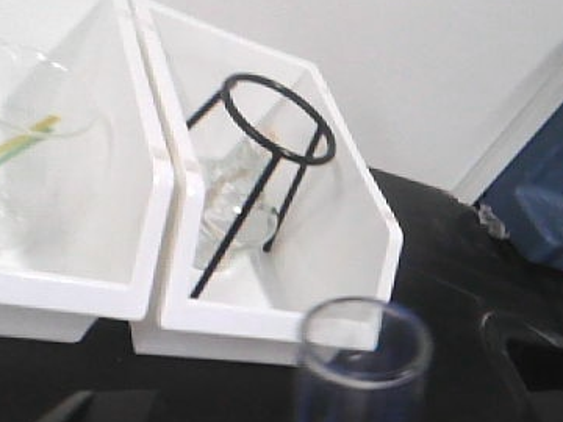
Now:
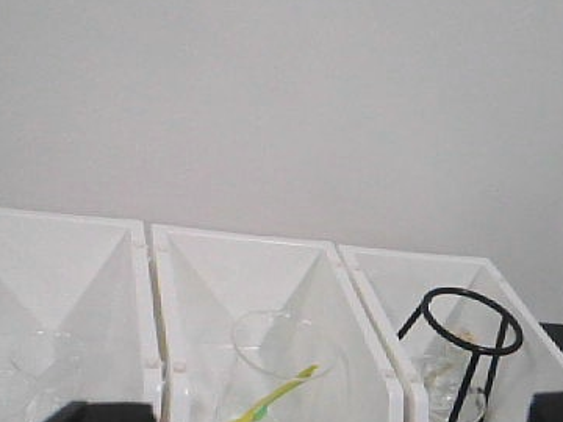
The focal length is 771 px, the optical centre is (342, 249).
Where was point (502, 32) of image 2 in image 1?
out of view
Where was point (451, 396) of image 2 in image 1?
[238, 206]
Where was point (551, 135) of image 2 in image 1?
out of view
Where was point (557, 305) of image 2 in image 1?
[378, 147]
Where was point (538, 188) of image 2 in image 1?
[389, 1]
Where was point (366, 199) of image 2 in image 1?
out of view
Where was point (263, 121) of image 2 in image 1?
out of view
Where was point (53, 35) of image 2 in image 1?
out of view
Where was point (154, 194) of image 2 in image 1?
out of view
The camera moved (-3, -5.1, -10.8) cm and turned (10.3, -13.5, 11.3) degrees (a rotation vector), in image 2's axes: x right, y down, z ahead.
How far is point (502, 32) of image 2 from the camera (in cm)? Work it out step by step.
In image 1: out of view, so can't triangulate
Depth ≈ 67.3 cm
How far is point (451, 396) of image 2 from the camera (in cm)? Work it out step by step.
In image 1: (238, 206)
Lens distortion: small
With the camera's turn undone = (238, 206) rotated by (-10.3, 13.5, -11.3) degrees = (427, 348)
Disparity in y = 348 - 396 = -48 px
Pixels from centre = 348 - 249 = 99 px
Depth = (focal length · move down - pixels from centre · move ahead) / disparity = (771 · (-5.1) - 99 · (-10.8)) / (-48) = (-3932.1 - (-1069.2)) / (-48) = -2862.9 / (-48) = 59.6 cm
